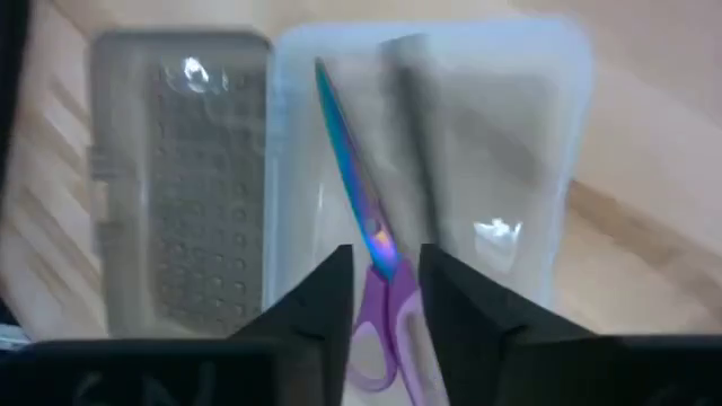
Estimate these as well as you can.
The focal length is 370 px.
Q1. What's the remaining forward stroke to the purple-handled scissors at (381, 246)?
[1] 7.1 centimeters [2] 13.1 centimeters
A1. [1] 7.1 centimeters

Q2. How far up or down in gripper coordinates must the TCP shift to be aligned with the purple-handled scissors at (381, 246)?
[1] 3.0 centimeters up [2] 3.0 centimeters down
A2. [2] 3.0 centimeters down

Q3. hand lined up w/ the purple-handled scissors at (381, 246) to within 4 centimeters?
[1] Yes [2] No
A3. [1] Yes

